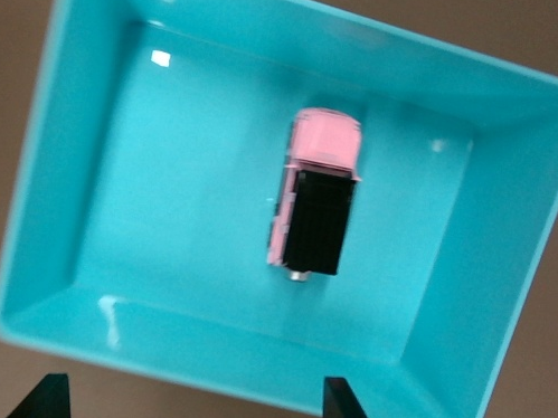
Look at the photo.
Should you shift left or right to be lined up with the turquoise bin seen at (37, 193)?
left

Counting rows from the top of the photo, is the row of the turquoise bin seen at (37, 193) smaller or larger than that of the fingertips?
smaller

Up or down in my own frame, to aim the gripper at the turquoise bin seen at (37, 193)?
up

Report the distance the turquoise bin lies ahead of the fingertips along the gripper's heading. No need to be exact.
0.12 meters

